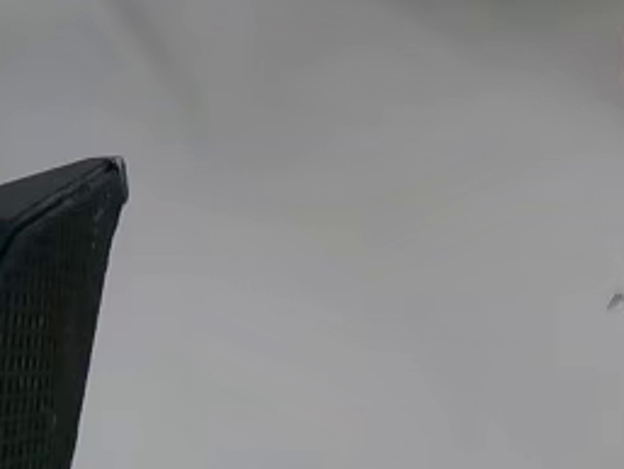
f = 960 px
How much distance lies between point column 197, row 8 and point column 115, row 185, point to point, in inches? ~10.0 in.
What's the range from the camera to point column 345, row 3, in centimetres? ~33.7 cm.
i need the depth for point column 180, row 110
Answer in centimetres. ~31.5 cm.
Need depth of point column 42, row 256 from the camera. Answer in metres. ~0.082 m.
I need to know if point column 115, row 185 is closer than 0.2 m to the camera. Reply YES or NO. YES.
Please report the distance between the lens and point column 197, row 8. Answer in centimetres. ~34.4 cm.
